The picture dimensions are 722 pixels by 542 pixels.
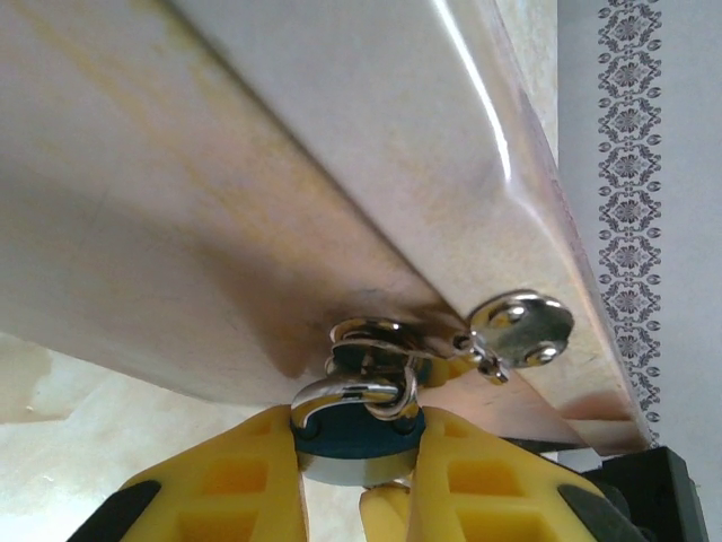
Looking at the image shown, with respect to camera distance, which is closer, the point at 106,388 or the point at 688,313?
the point at 106,388

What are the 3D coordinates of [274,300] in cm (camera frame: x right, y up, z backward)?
(-1.2, -0.4, -6.7)

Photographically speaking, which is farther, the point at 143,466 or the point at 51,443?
the point at 143,466

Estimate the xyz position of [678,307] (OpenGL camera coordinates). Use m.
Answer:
(0.407, -0.041, -0.549)

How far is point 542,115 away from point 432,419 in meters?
0.520

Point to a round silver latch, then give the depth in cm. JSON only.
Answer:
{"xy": [519, 326], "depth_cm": 5.7}

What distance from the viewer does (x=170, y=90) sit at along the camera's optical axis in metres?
0.037

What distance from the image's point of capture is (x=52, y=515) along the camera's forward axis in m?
0.131

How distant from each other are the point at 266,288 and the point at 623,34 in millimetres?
708

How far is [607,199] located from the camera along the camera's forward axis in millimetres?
595

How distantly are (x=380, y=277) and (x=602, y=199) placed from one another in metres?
0.644

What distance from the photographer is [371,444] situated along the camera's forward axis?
0.077m

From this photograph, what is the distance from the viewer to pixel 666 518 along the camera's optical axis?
13.0 cm

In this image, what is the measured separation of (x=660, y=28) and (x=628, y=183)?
0.193 metres

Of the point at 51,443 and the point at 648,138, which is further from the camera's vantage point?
the point at 648,138

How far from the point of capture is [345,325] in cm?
6.9

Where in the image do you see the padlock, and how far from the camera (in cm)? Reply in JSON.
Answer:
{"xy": [358, 449], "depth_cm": 7.7}

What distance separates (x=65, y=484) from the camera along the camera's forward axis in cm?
13.4

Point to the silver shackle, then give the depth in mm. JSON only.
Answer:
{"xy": [339, 395], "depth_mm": 71}

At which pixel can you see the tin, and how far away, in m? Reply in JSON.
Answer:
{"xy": [283, 168], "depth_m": 0.043}

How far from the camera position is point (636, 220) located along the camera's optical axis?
22.63 inches
